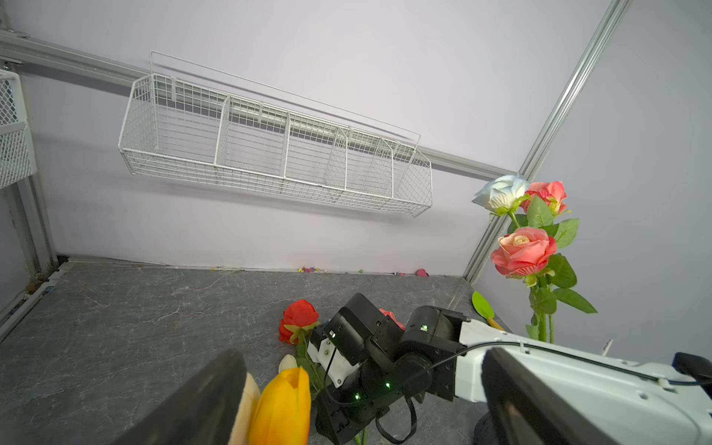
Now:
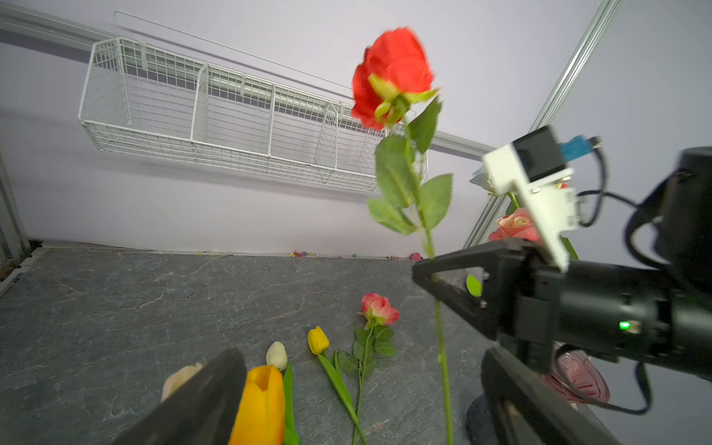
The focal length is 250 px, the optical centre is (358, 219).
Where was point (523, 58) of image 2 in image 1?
[522, 84]
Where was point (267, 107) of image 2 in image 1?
[282, 132]
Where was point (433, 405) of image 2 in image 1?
[440, 422]
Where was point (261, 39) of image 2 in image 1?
[278, 72]
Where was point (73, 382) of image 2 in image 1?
[97, 391]
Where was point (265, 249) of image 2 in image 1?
[275, 265]
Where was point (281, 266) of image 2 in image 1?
[291, 281]
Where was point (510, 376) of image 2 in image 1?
on the gripper
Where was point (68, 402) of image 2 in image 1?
[93, 410]
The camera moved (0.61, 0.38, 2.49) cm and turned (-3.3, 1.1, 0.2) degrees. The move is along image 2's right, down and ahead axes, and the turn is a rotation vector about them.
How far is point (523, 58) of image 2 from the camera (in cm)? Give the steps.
Same point in image 1: (522, 84)
Lens distortion: small, but non-square pixels can throw off triangulation
Estimated depth: about 65.0 cm
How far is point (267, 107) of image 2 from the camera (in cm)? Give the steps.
Same point in image 1: (282, 132)
Lens distortion: small
With the camera's turn undone = (282, 132) rotated by (3.3, -1.1, -0.2) degrees = (275, 115)
Shift in x = 275 - 267 = 8 px, too small to triangulate
Estimated depth: about 52.3 cm
